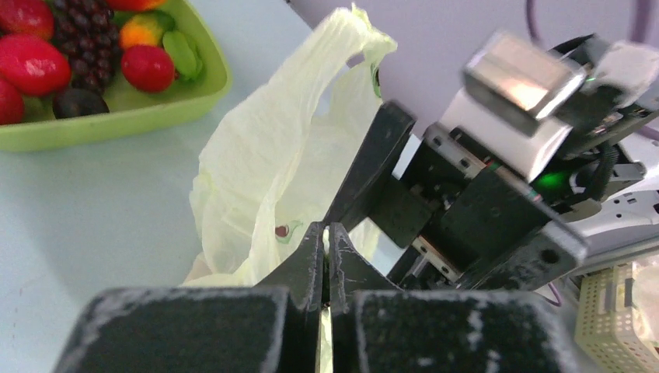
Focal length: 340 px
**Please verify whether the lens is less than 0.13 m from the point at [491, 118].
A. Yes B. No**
B. No

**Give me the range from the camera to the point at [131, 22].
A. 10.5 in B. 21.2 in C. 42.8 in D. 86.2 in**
B. 21.2 in

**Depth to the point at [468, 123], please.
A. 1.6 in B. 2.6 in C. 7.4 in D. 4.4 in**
C. 7.4 in

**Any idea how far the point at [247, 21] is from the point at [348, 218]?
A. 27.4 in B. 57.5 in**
A. 27.4 in

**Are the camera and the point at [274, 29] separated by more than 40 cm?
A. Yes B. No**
A. Yes

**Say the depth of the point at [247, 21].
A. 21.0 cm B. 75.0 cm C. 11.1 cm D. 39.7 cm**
B. 75.0 cm

